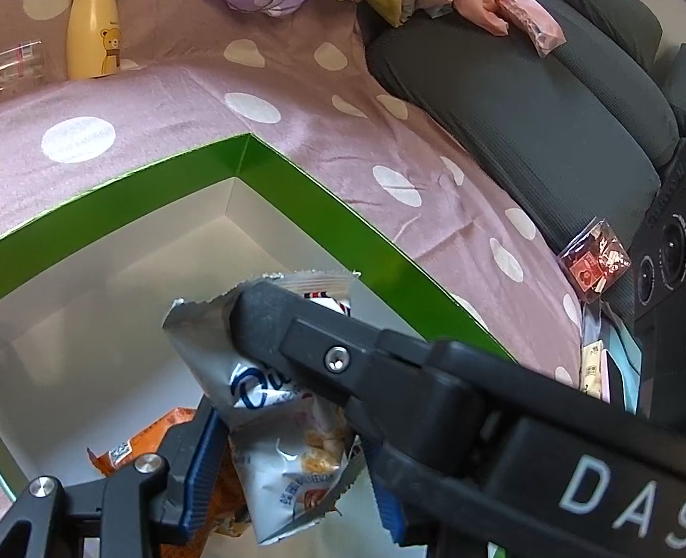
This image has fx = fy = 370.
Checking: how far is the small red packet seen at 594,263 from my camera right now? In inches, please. Close to 20.5 in.
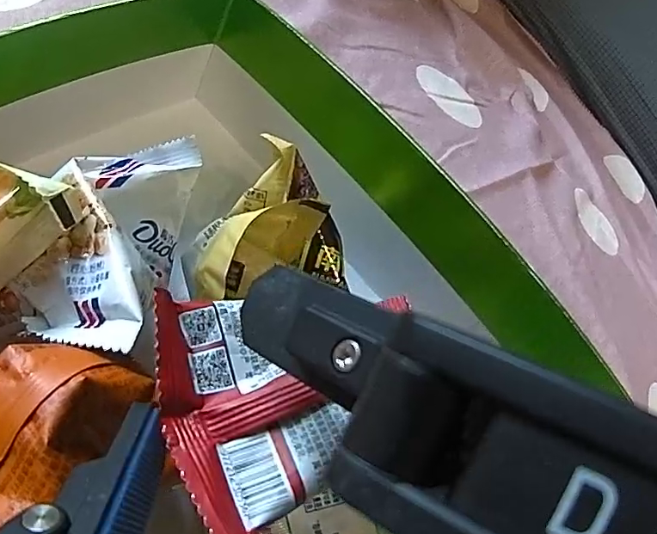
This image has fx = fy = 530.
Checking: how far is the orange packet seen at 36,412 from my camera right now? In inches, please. Close to 4.0 in.
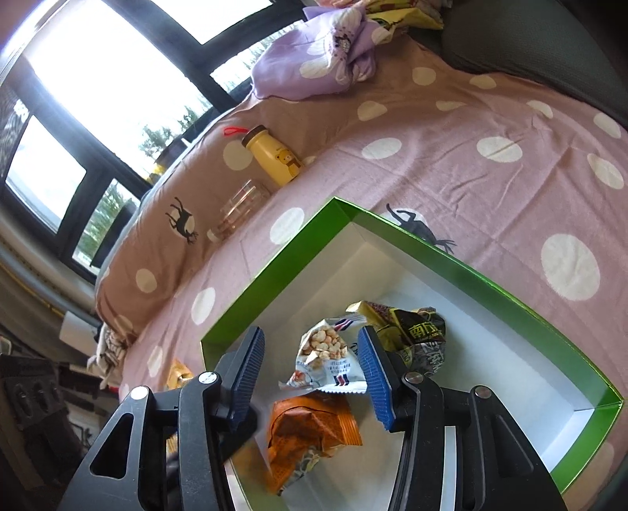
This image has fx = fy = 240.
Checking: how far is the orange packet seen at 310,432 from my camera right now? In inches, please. Close to 5.5 in.
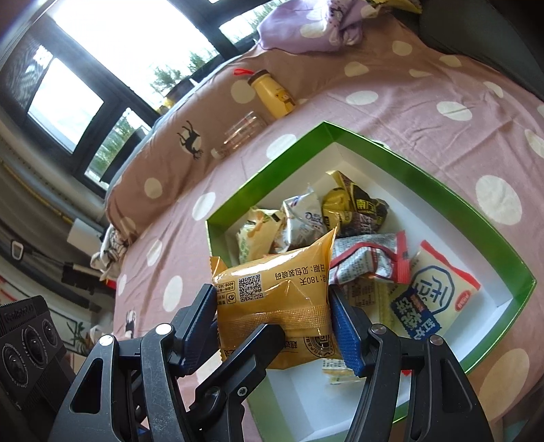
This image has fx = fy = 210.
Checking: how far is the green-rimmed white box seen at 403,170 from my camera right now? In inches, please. Close to 6.0 in.
